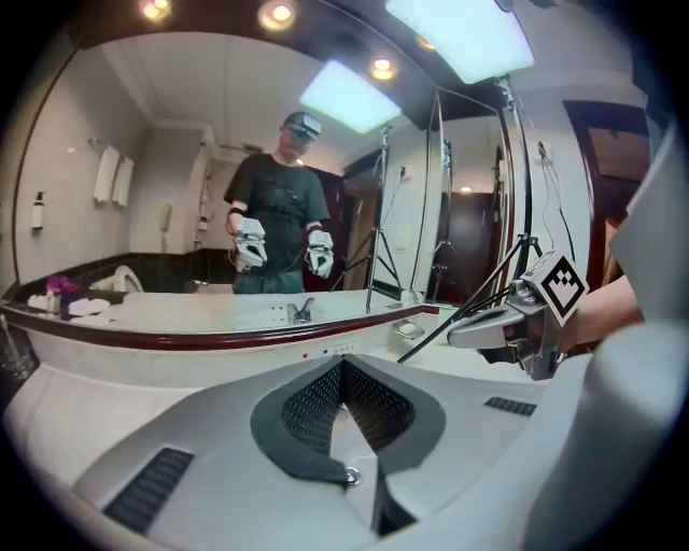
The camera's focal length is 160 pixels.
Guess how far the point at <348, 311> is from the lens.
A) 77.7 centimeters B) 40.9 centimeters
A
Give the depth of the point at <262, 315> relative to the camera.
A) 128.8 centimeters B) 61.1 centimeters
B
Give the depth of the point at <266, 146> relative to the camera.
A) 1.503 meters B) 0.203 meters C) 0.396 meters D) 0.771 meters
A
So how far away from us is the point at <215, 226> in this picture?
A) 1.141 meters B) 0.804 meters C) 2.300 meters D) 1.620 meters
D
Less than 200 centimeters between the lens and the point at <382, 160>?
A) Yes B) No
A
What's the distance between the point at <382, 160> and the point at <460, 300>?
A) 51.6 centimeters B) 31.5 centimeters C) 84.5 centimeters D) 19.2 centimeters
C
